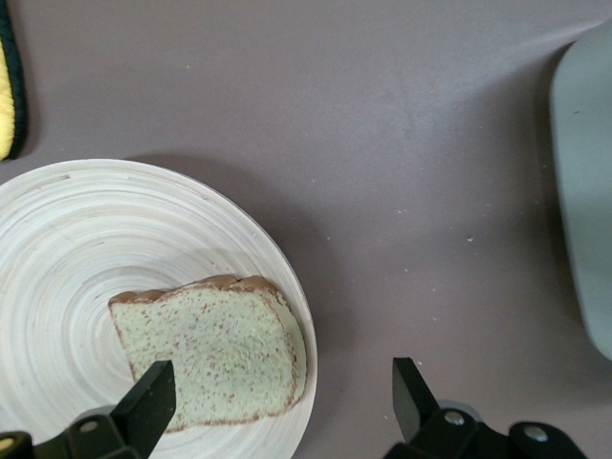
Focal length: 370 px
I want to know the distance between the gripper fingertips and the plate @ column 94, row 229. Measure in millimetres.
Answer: 208
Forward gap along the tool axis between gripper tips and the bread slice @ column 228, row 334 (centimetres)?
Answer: 10.3
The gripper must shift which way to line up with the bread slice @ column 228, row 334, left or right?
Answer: left
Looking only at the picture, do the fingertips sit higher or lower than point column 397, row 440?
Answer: higher
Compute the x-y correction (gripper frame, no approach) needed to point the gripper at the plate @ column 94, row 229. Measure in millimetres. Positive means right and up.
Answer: -155, 46
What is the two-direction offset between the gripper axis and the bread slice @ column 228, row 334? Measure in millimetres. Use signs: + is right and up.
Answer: -46, -27
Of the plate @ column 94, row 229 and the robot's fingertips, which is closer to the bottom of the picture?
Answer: the robot's fingertips
